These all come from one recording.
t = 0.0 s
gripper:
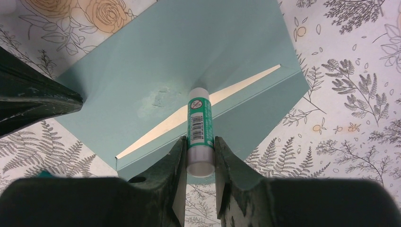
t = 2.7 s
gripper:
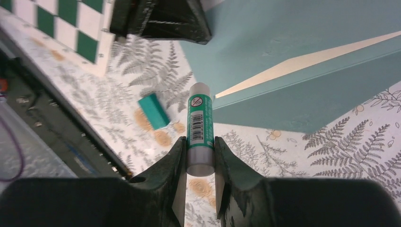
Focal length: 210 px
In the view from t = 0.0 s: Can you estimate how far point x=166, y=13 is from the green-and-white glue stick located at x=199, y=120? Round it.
Approx. 8 centimetres.
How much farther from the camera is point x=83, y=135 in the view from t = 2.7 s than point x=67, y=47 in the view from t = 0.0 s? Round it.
23 centimetres.
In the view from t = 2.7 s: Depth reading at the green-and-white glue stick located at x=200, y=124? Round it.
Approx. 14 centimetres.
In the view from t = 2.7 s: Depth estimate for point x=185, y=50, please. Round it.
Approx. 25 centimetres.
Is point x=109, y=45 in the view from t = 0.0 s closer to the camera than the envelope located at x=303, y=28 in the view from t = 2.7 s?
Yes.
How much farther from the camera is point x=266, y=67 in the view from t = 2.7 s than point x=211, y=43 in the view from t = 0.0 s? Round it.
6 centimetres.
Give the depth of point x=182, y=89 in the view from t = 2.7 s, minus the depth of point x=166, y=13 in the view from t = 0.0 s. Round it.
12 centimetres.
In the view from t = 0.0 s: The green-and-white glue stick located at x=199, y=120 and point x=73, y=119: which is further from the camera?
Point x=73, y=119.
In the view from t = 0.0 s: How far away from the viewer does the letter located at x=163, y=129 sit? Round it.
Approx. 21 centimetres.
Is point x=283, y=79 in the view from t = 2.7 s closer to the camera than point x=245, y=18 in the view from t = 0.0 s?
No.
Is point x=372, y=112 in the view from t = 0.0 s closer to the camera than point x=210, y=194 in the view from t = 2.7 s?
No.
